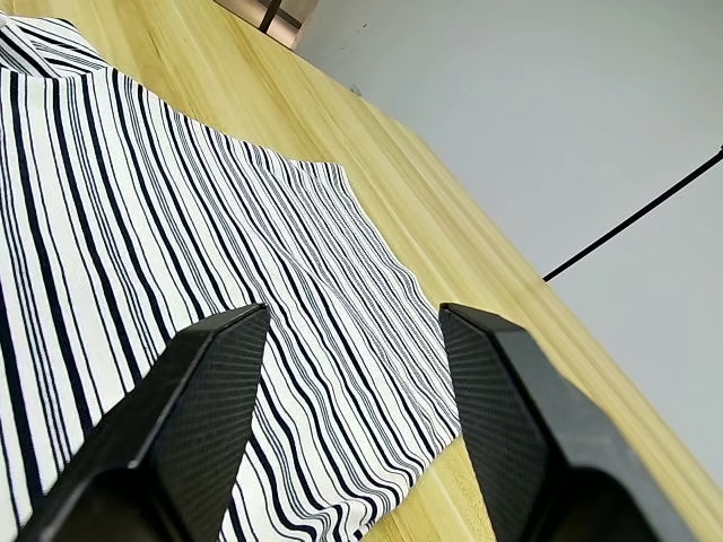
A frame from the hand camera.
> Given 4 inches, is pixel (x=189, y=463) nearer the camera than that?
Yep.
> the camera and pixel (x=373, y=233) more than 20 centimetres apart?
Yep.
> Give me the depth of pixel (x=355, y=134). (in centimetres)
60.1 centimetres.
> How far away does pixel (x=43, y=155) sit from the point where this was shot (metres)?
0.186 metres.
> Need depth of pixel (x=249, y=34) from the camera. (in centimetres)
59.7 centimetres.
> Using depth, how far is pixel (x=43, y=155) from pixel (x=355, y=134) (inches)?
19.2 inches.
